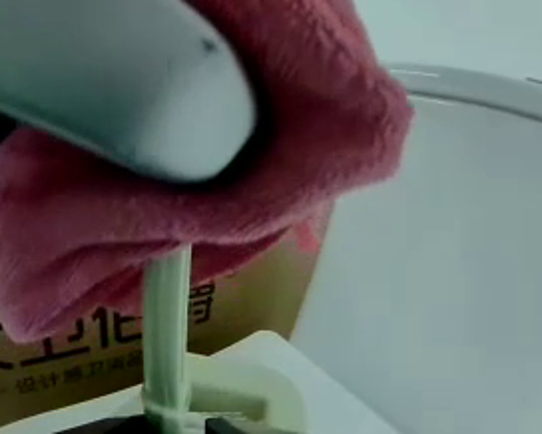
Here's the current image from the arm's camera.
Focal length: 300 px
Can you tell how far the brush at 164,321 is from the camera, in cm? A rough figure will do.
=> 6
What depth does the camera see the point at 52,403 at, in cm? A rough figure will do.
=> 25
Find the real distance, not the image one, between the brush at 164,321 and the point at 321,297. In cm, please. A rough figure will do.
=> 30
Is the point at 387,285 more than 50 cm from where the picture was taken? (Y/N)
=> N
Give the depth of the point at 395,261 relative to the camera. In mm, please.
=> 283
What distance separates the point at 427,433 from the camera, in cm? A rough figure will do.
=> 24
